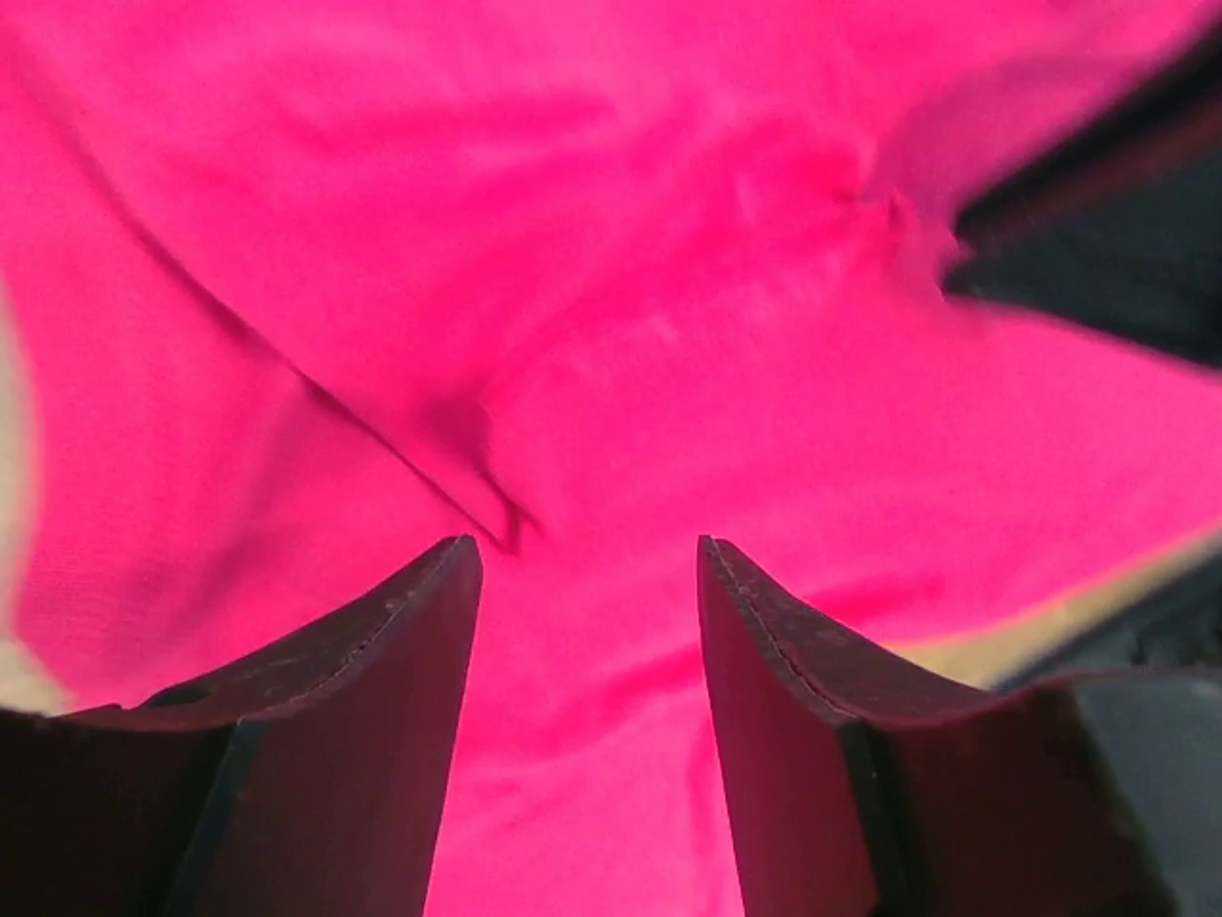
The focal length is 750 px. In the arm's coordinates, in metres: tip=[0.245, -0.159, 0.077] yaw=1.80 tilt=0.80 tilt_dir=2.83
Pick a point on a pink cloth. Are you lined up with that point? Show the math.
Pink cloth: at (558, 277)
Where the gripper would land if lowered straight down: (484, 482)
Offset right in the picture: about 0.023 m
Offset up in the picture: about 0.054 m
Picture right, in the arm's axes = (cos(yaw), sin(yaw)) = (cos(1.80), sin(1.80)) = (-0.227, 0.974)
Picture up, in the arm's axes = (-sin(yaw), cos(yaw)) = (-0.974, -0.227)
Move = offset right * picture right + offset up * picture up = 0.023 * (-0.227, 0.974) + 0.054 * (-0.974, -0.227) = (-0.058, 0.010) m
Goal = tip + move = (0.245, -0.159) + (-0.058, 0.010) = (0.187, -0.149) m
Length of the move = sqrt((-0.058)^2 + 0.010^2) = 0.059 m
Lined up (within 0.02 m)? 0.059 >= 0.02, so no
